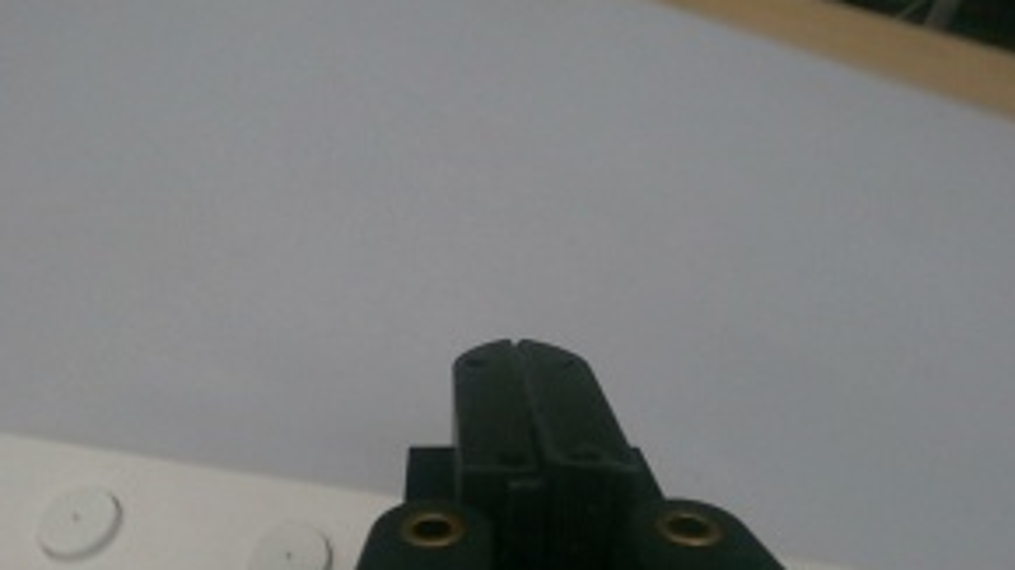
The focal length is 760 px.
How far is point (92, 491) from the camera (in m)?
0.146
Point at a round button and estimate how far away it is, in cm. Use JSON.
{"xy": [82, 522], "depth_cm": 14.2}
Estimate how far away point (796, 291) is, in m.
0.228
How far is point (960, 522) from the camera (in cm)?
17.8
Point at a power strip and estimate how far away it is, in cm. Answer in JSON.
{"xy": [22, 554], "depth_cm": 14.0}
